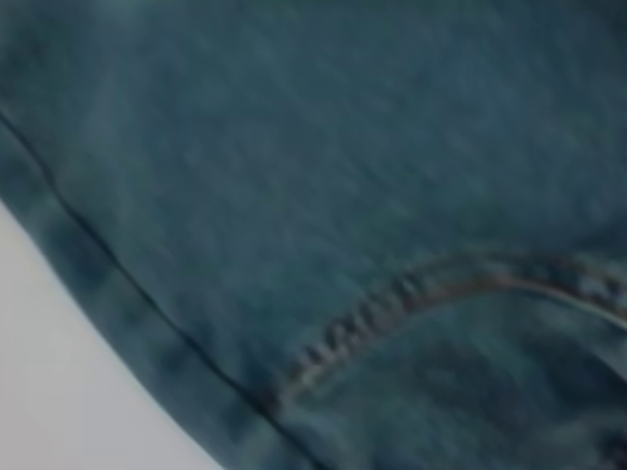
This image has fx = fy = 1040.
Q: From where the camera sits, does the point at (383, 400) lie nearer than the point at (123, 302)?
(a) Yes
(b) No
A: (a) Yes
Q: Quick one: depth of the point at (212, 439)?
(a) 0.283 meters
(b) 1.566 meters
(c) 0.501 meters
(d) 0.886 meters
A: (a) 0.283 meters
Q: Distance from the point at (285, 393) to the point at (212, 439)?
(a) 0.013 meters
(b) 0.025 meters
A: (b) 0.025 meters
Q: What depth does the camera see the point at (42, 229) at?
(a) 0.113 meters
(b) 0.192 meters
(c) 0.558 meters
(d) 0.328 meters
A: (d) 0.328 meters
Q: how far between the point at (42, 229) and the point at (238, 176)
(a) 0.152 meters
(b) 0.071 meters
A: (b) 0.071 meters
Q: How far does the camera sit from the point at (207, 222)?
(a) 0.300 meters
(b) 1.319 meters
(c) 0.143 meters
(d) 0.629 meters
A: (a) 0.300 meters
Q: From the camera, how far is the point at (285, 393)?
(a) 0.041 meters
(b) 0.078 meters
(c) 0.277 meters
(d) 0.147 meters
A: (c) 0.277 meters
